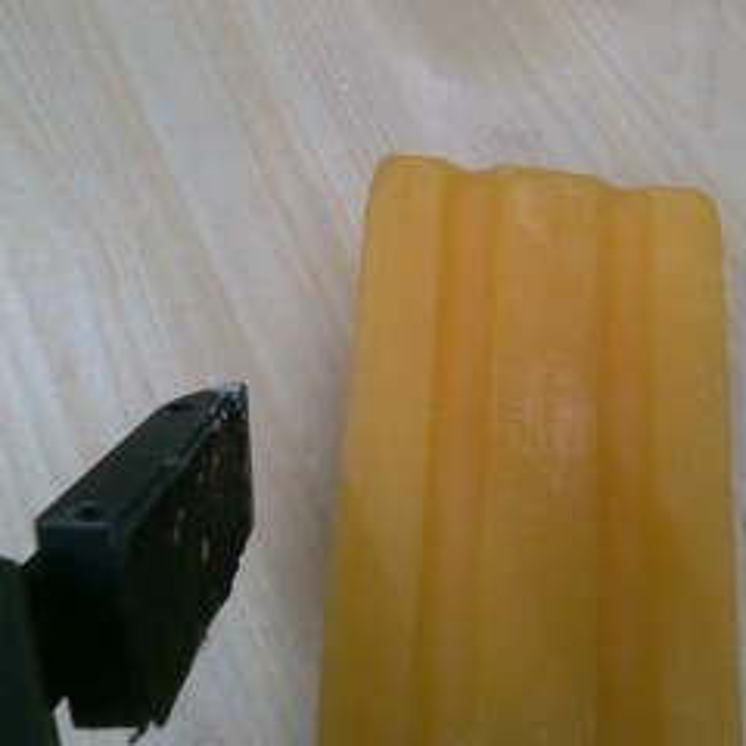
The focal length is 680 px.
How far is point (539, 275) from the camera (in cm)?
12.7
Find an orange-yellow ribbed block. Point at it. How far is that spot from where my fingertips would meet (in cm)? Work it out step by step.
Where the fingertips would meet: at (486, 424), depth ≈ 11.2 cm
Orange-yellow ribbed block: at (533, 613), depth ≈ 11.3 cm
Ahead = object depth - fingertip depth = 11.3 - 11.2 = 0.1 cm
Right of the fingertips ≈ 0.8 cm
Down from the fingertips ≈ 3.2 cm
Distance = √(ahead² + right² + down²) = √(0.1² + 0.8² + 3.2²) = 3.3 cm
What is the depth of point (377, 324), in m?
0.122
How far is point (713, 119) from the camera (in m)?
0.176
